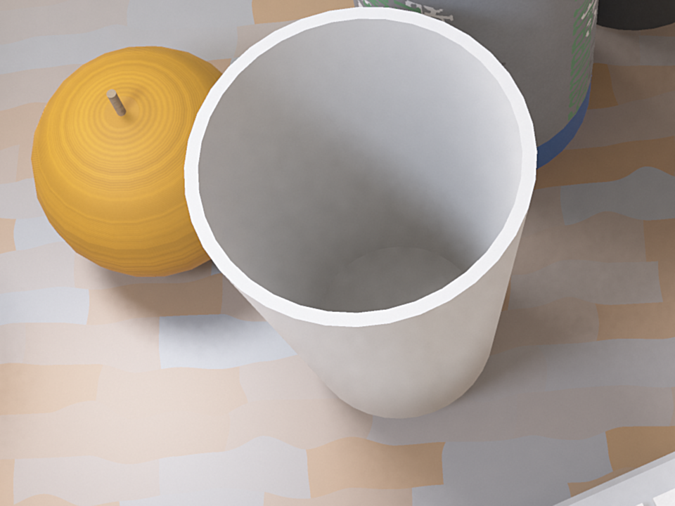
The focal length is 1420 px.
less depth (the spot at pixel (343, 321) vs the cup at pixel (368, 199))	The spot at pixel (343, 321)
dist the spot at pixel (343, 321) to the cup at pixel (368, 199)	10 cm
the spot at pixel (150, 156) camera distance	37 cm
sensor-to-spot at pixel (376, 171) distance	38 cm
